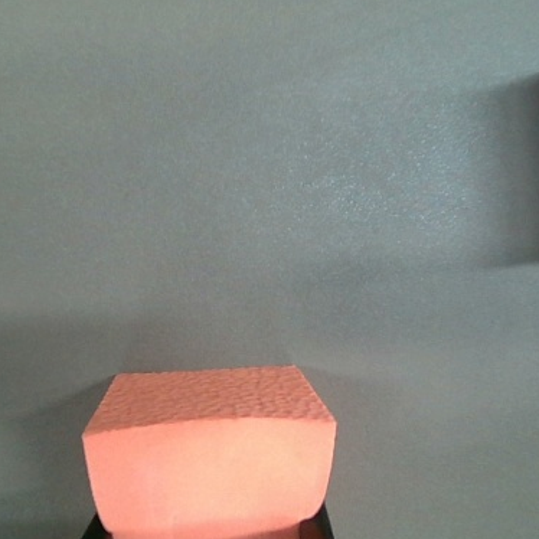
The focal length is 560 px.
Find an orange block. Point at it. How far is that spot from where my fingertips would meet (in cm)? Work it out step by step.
Where the fingertips would meet: at (212, 521), depth ≈ 16.4 cm
Orange block: at (209, 463), depth ≈ 13.2 cm
Forward = object depth - fingertip depth = 13.2 - 16.4 = -3.2 cm
Right of the fingertips ≈ 0.1 cm
Down from the fingertips ≈ -2.5 cm
Total distance = sqrt(forward^2 + right^2 + down^2) = sqrt((-3.2)^2 + 0.1^2 + (-2.5)^2) = 4.1 cm
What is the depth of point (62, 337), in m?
0.187
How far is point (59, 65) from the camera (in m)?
0.178
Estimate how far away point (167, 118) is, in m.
0.182
